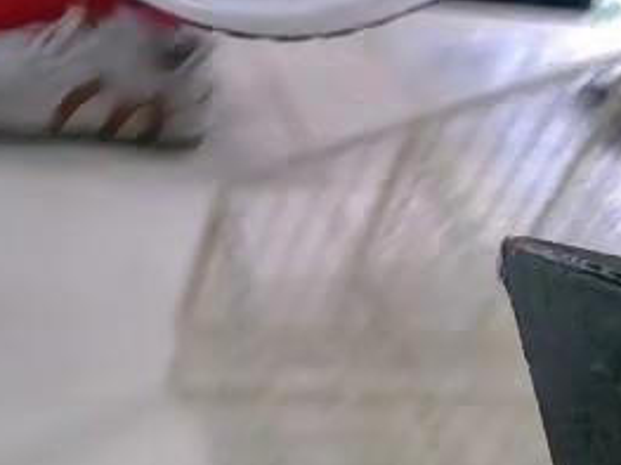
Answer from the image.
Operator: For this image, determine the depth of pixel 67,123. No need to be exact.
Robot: 0.47 meters
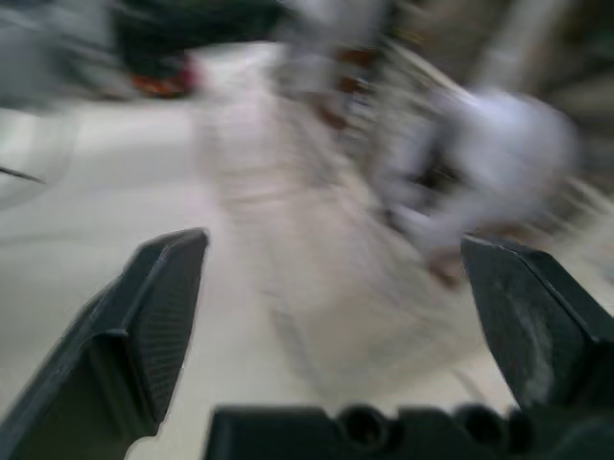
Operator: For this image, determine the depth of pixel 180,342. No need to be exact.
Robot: 0.08 meters
